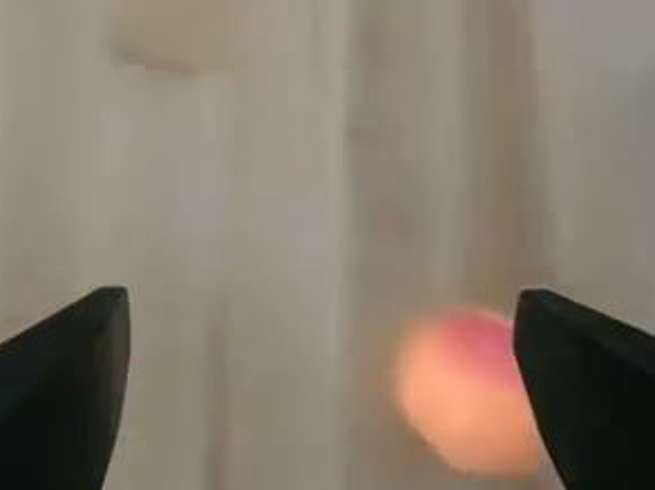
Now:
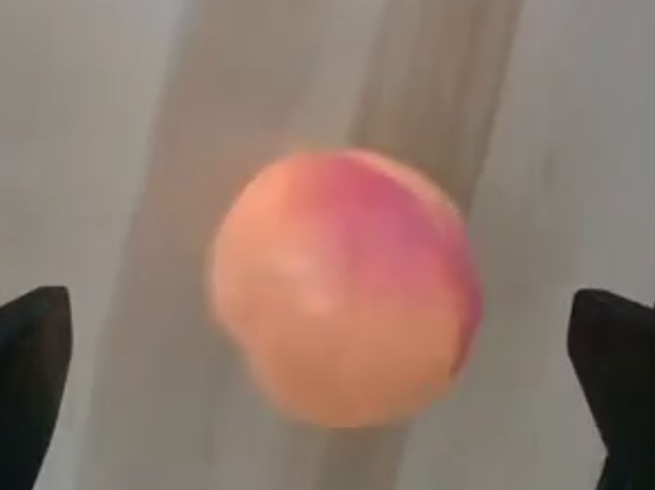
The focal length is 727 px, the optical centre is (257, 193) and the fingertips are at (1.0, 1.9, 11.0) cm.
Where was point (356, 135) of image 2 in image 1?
[467, 291]
